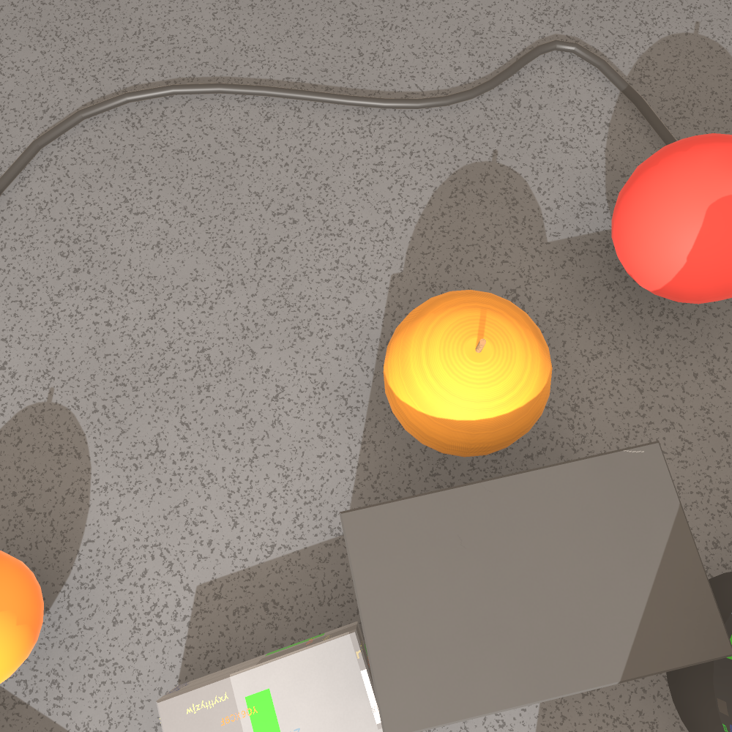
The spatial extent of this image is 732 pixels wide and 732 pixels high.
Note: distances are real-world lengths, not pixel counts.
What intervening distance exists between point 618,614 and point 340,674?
0.112m

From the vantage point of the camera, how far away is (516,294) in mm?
321

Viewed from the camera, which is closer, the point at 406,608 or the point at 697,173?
the point at 406,608

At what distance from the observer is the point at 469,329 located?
24.3cm

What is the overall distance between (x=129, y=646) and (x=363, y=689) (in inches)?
4.39

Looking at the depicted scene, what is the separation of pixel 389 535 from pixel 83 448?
0.569 ft

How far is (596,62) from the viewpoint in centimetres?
35.7

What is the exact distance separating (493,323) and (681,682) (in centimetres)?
17.3

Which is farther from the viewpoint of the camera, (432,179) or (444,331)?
(432,179)

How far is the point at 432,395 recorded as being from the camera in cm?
24.2

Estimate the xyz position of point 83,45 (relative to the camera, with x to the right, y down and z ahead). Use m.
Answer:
(-0.174, -0.197, 0.371)

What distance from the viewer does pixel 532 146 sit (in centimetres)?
34.6

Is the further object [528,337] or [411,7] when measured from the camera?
[411,7]

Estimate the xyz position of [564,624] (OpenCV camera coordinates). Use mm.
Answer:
(67, 88, 205)

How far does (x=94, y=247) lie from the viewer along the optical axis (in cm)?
33.2

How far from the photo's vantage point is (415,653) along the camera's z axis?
0.666 ft

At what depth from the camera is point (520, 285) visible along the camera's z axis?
322 millimetres
